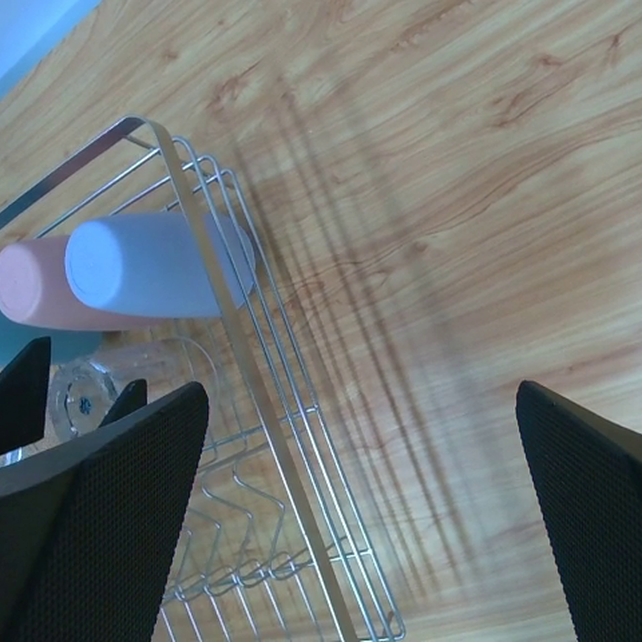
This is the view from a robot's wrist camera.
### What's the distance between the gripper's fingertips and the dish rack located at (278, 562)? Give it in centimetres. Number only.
33.8

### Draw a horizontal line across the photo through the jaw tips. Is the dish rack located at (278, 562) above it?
no

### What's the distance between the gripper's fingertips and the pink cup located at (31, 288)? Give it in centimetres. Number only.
27.8

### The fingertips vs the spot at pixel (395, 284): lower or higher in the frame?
lower

